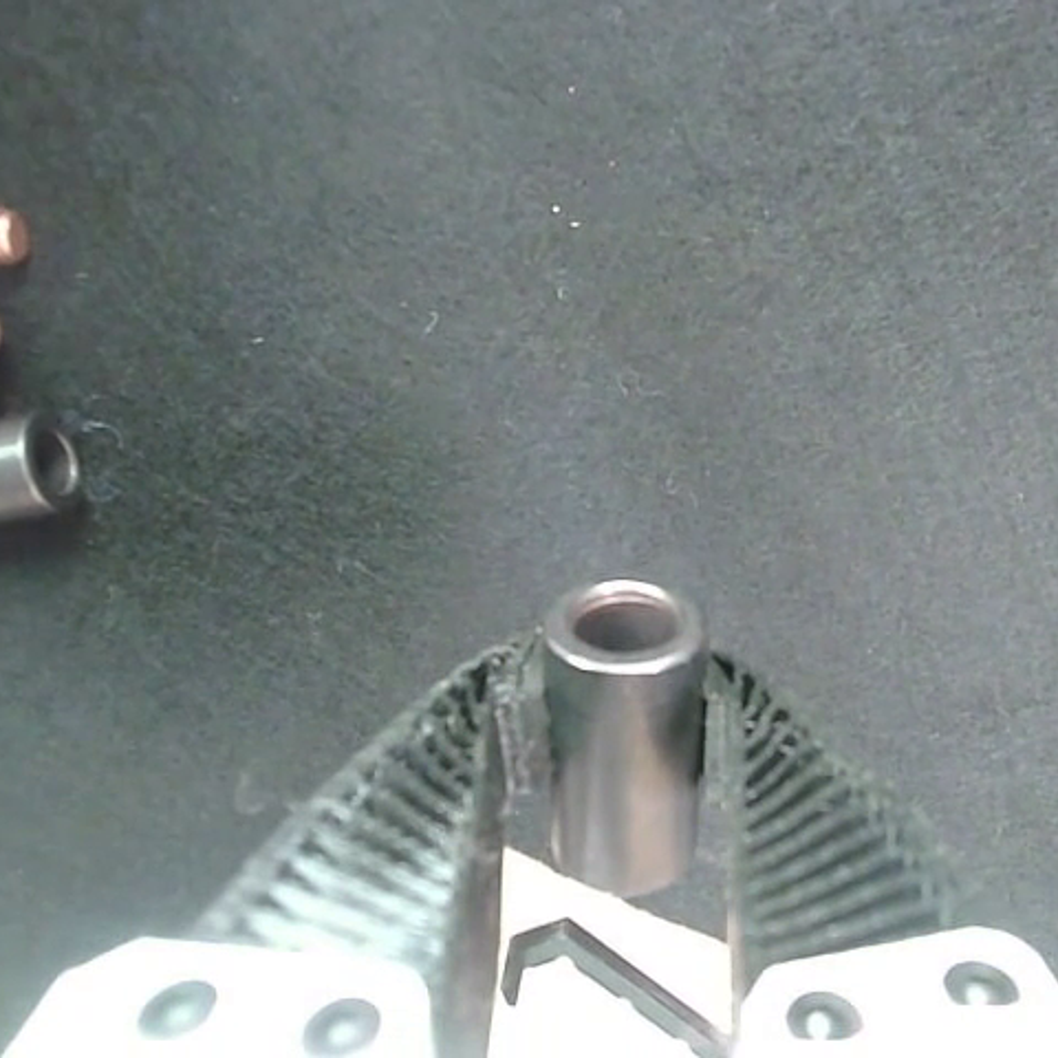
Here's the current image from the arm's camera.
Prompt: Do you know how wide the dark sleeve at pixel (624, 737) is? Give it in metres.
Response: 0.018 metres

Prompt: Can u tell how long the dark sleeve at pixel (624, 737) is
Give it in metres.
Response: 0.042 metres

